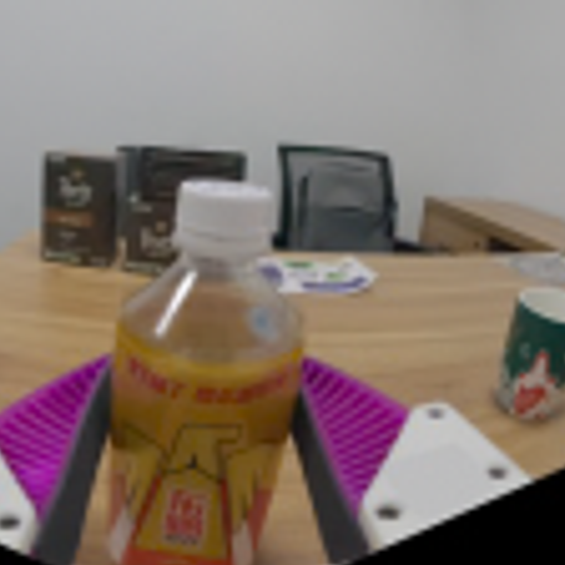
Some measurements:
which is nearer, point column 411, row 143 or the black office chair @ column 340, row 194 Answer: black office chair @ column 340, row 194
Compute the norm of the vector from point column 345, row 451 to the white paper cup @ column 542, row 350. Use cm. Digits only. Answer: 26.4
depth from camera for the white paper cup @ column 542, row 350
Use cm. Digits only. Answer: 29.0
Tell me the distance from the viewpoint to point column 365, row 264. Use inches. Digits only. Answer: 28.4
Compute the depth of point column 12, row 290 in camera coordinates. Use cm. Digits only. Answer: 43.0
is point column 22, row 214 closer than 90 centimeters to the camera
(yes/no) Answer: No
